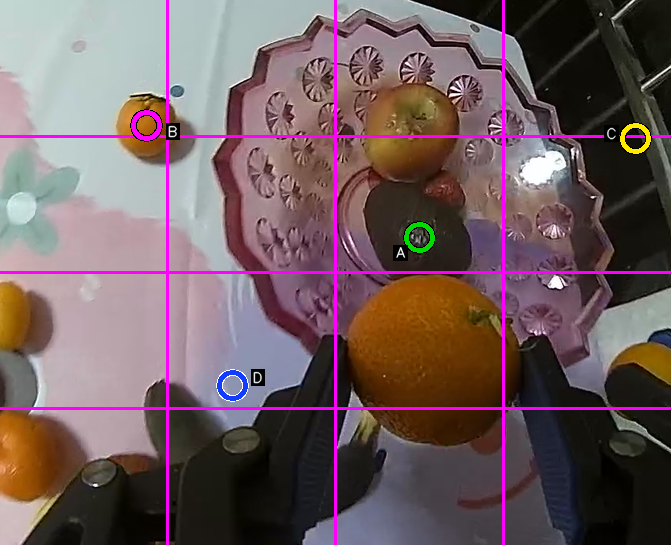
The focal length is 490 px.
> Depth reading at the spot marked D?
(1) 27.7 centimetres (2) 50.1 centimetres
1
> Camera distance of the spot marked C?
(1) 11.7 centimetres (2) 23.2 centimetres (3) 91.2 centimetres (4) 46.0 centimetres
4
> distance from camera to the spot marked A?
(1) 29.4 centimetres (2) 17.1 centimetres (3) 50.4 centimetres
1
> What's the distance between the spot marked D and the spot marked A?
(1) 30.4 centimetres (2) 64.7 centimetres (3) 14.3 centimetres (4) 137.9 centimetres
3
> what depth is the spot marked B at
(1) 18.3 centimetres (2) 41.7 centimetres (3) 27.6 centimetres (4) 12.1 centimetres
3
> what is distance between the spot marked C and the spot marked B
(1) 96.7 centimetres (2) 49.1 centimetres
2
